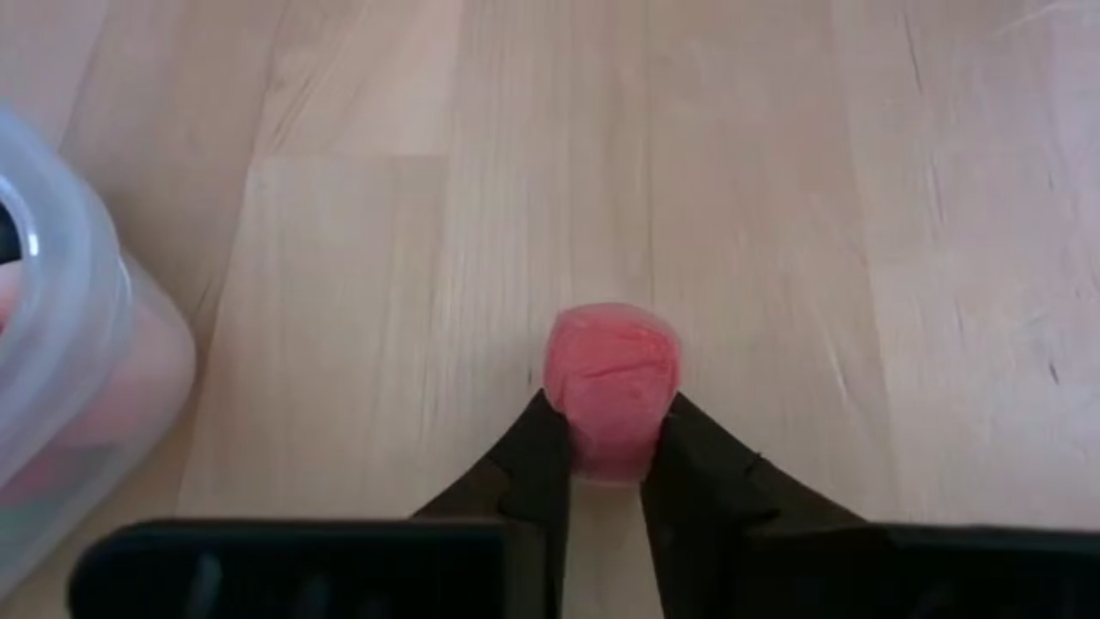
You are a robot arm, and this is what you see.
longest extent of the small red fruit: 29 millimetres
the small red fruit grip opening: 21 millimetres
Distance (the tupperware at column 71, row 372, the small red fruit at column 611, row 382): 71 millimetres
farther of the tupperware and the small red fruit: the small red fruit
